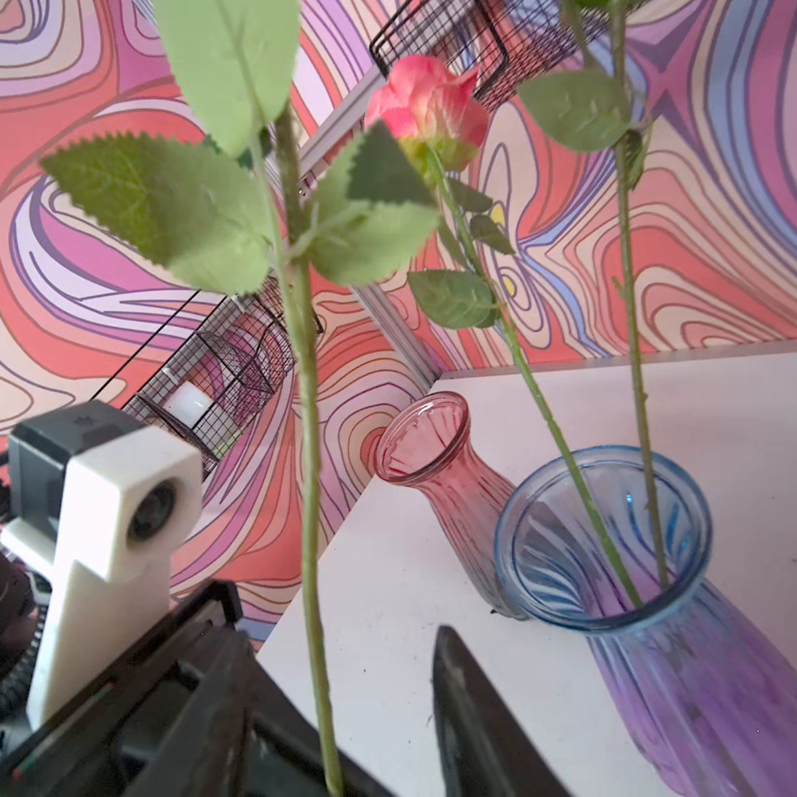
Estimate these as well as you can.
Question: hmm, the vase at (720,712)... left of my hand or right? Use a full sentence.
Answer: To reach the vase at (720,712), the hand has to go right.

Question: How far apart are the jaw tips and the green stem at (291,272)? Use a full sentence.
Answer: From the fingertips, the distance to the green stem at (291,272) comes to 7.8 centimetres.

Question: How far must I push the gripper forward so the fingertips line up with the vase at (720,712)? Use a full sentence.
Answer: For the fingertips to be even with the vase at (720,712), the arm must advance 7.5 centimetres.

